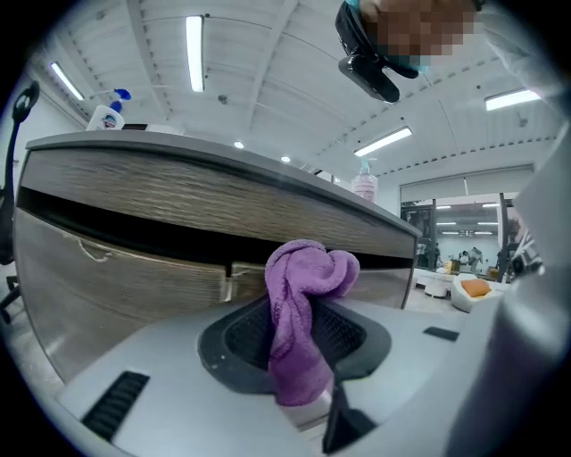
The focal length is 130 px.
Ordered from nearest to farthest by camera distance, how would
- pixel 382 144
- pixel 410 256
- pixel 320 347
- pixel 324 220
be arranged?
1. pixel 320 347
2. pixel 324 220
3. pixel 410 256
4. pixel 382 144

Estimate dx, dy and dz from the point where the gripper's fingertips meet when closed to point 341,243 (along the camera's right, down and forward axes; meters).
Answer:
(0.053, -0.034, 0.034)

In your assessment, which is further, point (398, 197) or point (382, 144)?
point (398, 197)

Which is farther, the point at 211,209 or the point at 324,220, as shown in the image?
the point at 324,220

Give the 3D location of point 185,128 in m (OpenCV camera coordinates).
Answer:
(-2.433, -2.322, 2.328)

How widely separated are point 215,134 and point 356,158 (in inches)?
144.16

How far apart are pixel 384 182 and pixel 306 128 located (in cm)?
280.7

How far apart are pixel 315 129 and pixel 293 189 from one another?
3.137m

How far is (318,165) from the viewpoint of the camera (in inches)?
138.80

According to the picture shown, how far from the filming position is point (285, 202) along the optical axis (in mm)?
117

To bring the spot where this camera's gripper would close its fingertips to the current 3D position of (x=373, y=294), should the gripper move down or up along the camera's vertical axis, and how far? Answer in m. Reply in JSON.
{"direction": "down", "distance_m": 0.056}

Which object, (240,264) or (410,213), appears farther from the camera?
(410,213)

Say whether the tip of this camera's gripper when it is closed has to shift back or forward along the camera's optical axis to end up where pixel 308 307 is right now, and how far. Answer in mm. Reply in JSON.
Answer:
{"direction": "back", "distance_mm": 26}

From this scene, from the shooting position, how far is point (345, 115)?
191.4 cm

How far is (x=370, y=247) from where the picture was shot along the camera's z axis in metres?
0.168

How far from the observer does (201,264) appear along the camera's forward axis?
94mm

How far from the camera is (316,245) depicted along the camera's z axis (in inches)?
4.06

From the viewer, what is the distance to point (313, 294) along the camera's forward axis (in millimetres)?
86

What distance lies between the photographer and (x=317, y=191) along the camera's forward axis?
0.421 feet

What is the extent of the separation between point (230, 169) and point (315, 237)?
9.8cm

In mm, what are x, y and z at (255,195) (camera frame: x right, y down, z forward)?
(-26, -25, 107)

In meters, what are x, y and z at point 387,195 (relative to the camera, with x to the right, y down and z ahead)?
(2.953, -0.911, 3.365)

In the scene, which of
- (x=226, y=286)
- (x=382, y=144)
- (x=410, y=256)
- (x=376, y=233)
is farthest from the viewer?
(x=382, y=144)

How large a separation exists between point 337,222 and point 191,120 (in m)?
3.969

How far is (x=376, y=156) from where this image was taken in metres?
2.761

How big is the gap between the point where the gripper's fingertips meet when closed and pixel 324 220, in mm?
71

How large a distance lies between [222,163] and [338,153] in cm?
370.2
